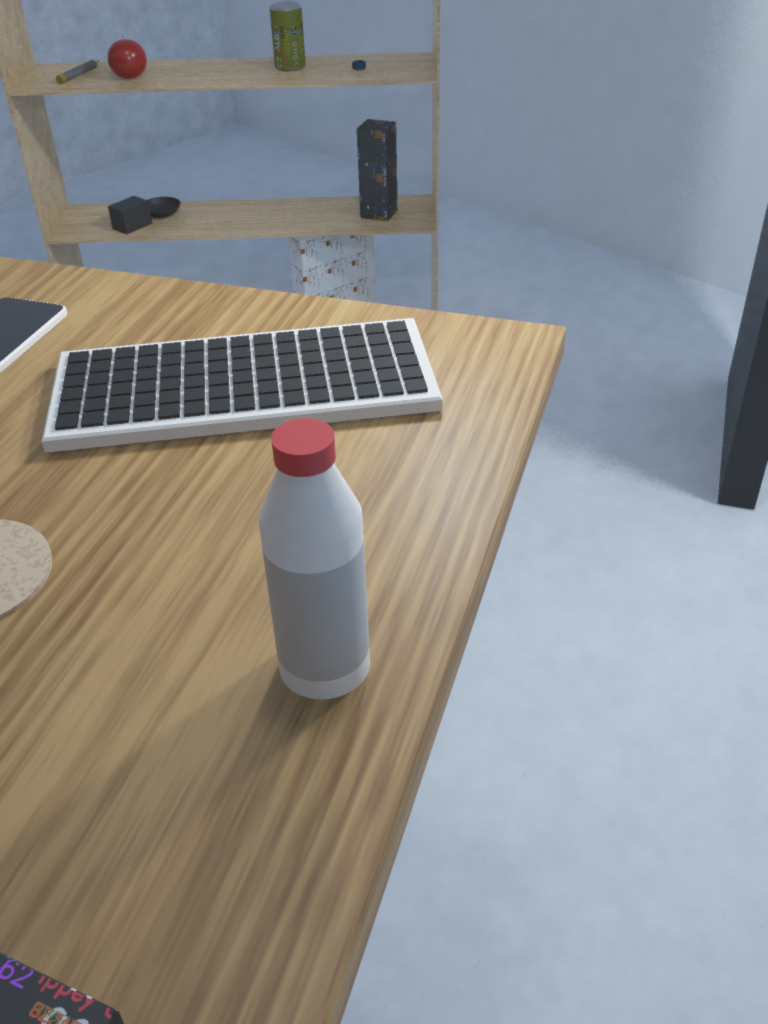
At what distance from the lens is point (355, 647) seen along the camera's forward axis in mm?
536

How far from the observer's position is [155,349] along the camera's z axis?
819mm

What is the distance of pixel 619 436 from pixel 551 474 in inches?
8.23

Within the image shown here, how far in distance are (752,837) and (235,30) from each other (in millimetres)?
3252

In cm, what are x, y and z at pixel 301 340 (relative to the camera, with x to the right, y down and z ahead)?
(-6.9, -14.3, 82.6)

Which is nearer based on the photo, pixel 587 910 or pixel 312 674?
pixel 312 674

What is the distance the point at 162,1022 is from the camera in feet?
1.369

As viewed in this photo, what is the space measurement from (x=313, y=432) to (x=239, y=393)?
30.8 centimetres

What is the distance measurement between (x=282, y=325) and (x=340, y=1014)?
23.34 inches

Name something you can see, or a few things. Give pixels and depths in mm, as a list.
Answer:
- bottle [314, 564]: 485 mm

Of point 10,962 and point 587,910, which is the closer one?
point 10,962

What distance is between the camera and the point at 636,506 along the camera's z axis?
6.415 feet

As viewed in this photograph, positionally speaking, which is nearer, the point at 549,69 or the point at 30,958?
the point at 30,958

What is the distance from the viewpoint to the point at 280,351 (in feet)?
2.662

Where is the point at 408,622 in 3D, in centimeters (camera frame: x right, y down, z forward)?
(1.5, 6.6, 59.4)

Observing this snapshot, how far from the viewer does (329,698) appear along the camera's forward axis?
1.803 ft

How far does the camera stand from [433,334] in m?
0.860

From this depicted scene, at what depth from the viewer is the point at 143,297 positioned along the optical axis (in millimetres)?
929
